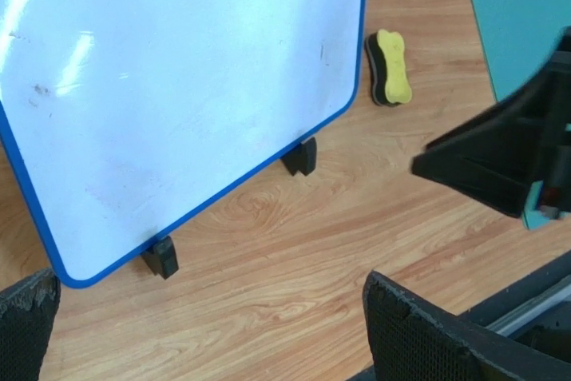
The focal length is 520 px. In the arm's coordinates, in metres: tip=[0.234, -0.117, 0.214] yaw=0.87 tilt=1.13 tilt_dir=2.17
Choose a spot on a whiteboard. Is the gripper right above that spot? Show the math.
Whiteboard: at (160, 35)
Spot straight below the gripper: (50, 295)
Gap right in the image ≈ 0.022 m
Gap up in the image ≈ 0.128 m
Image right, in the arm's axes = (cos(yaw), sin(yaw)) = (cos(0.87), sin(0.87)) = (0.645, 0.764)
Image up, in the arm's axes = (-sin(yaw), cos(yaw)) = (-0.764, 0.645)
Move = gap right × image right + gap up × image up = 0.022 × (0.645, 0.764) + 0.128 × (-0.764, 0.645) = (-0.084, 0.099) m
Goal = tip + move = (0.234, -0.117) + (-0.084, 0.099) = (0.150, -0.018) m
Distance to move = √((-0.084)² + 0.099²) = 0.130 m
Lined up (within 0.02 m)? 0.130 ≥ 0.02, so no
